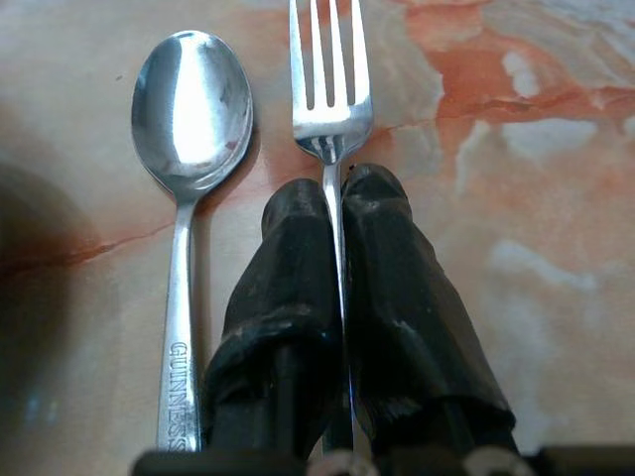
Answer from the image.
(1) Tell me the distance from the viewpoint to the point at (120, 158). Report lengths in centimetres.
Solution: 13.8 centimetres
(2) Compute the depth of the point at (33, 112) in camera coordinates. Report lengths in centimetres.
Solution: 15.3 centimetres
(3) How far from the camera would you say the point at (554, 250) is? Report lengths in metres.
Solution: 0.118 metres
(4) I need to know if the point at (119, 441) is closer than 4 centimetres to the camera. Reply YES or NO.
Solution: NO
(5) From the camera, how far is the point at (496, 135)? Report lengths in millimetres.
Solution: 141 millimetres
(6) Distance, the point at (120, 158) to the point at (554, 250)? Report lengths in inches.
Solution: 5.6 inches
